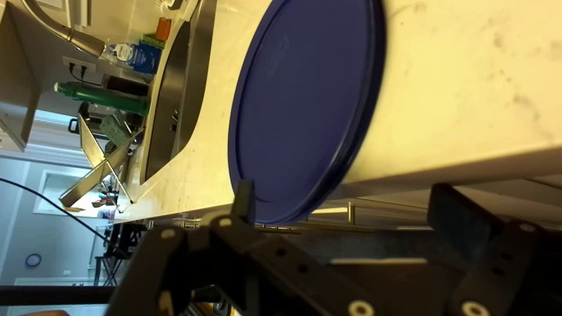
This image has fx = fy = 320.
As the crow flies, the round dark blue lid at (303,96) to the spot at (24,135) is 1.9 m.
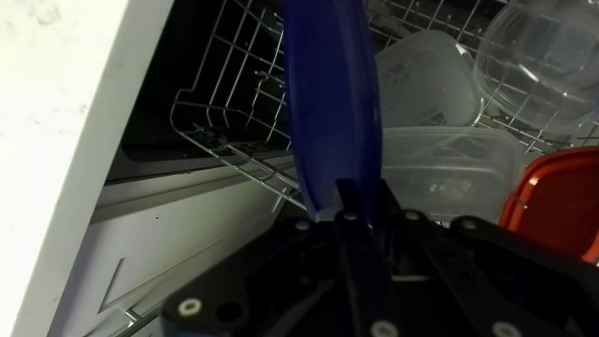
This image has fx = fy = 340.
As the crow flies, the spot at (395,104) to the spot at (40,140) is 0.4 m.
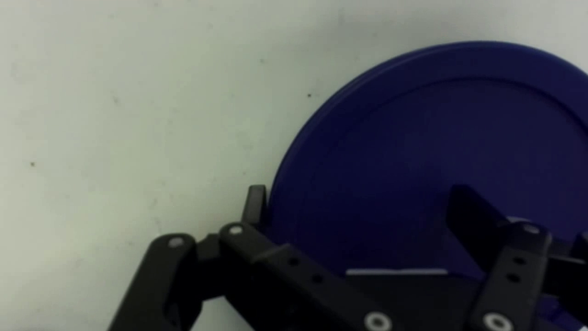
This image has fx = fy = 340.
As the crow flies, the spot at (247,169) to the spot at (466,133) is 0.1 m.
